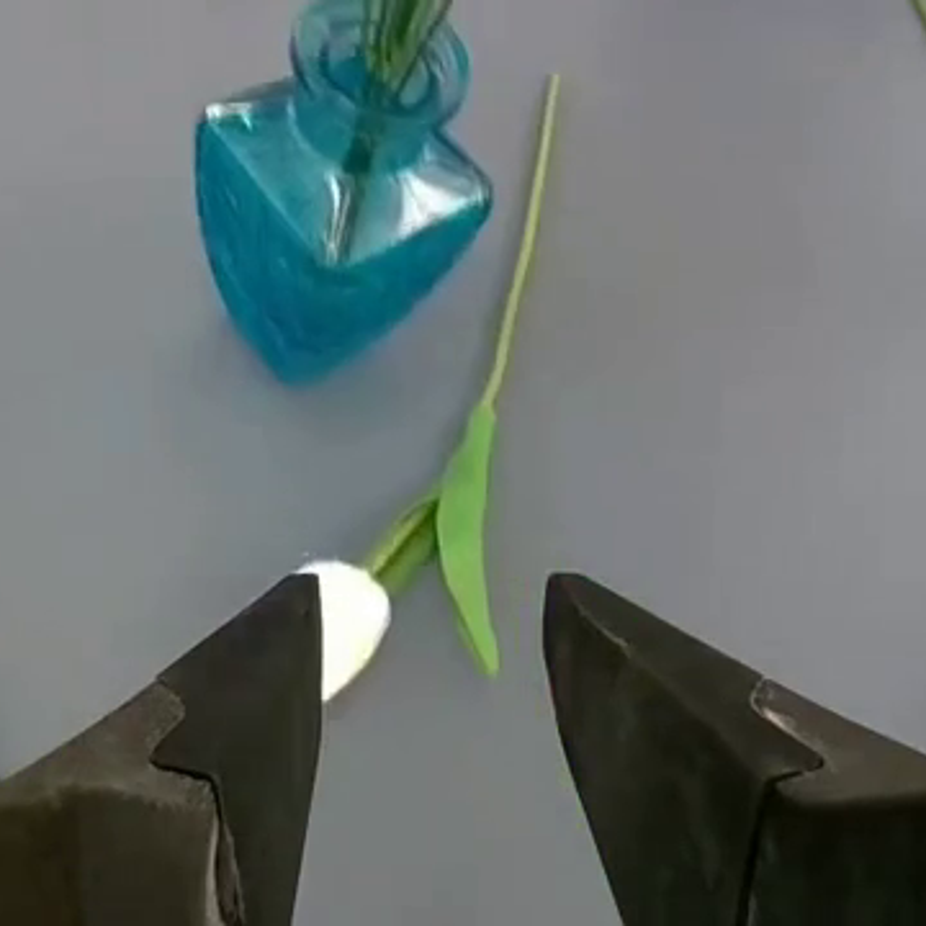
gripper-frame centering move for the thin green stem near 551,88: right 82 millimeters, then up 93 millimeters
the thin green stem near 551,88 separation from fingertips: 368 millimeters
